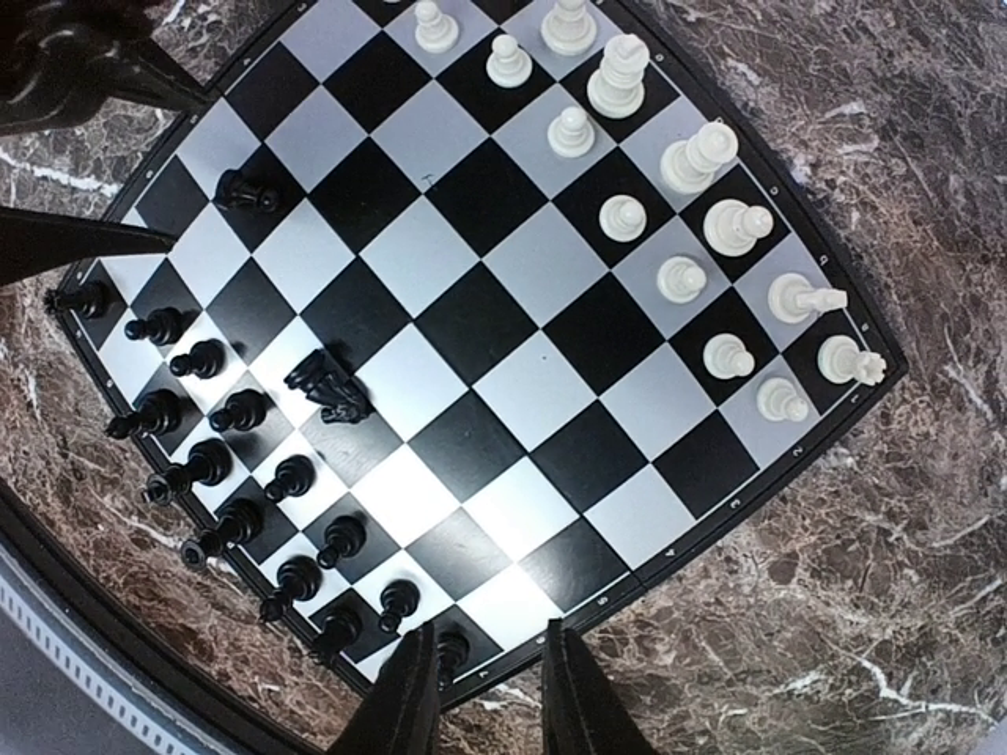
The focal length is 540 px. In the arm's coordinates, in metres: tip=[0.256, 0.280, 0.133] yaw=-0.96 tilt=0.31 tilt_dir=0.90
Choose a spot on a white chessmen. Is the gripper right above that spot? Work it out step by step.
White chessmen: pixel (708, 150)
Spot straight below the gripper: (517, 479)
Error right in the image ≈ 0.056 m
Error up in the image ≈ 0.108 m
Image right, in the arm's axes = (cos(yaw), sin(yaw)) = (cos(-0.96), sin(-0.96)) = (0.574, -0.819)
Image up, in the arm's axes = (-sin(yaw), cos(yaw)) = (0.819, 0.574)
Move = error right · image right + error up · image up = 0.056 · (0.574, -0.819) + 0.108 · (0.819, 0.574) = (0.121, 0.016) m
Target = tip + move = (0.256, 0.280) + (0.121, 0.016) = (0.377, 0.296) m
Length of the move = √(0.121² + 0.016²) = 0.122 m
Lined up (within 0.02 m)? 0.122 ≥ 0.02, so no
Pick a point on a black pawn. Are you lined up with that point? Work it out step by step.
Black pawn: pixel (400, 598)
Spot straight below the gripper: (517, 479)
Error right in the image ≈ -0.046 m
Error up in the image ≈ -0.051 m
Image right, in the arm's axes = (cos(yaw), sin(yaw)) = (cos(-0.96), sin(-0.96)) = (0.574, -0.819)
Image up, in the arm's axes = (-sin(yaw), cos(yaw)) = (0.819, 0.574)
Move = error right · image right + error up · image up = -0.046 · (0.574, -0.819) + (-0.051) · (0.819, 0.574) = (-0.068, 0.008) m
Target = tip + move = (0.256, 0.280) + (-0.068, 0.008) = (0.188, 0.288) m
Length of the move = √((-0.068)² + 0.008²) = 0.068 m
Lined up (within 0.02 m)? 0.068 ≥ 0.02, so no
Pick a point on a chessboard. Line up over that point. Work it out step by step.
Chessboard: pixel (551, 455)
Spot straight below the gripper: (517, 479)
Error right in the image ≈ 0.013 m
Error up in the image ≈ 0.009 m
Image right, in the arm's axes = (cos(yaw), sin(yaw)) = (cos(-0.96), sin(-0.96)) = (0.574, -0.819)
Image up, in the arm's axes = (-sin(yaw), cos(yaw)) = (0.819, 0.574)
Move = error right · image right + error up · image up = 0.013 · (0.574, -0.819) + 0.009 · (0.819, 0.574) = (0.015, -0.005) m
Target = tip + move = (0.256, 0.280) + (0.015, -0.005) = (0.271, 0.275) m
Length of the move = √(0.015² + (-0.005)²) = 0.016 m
Lined up before the move (within 0.02 m)? 0.016 < 0.02, so yes
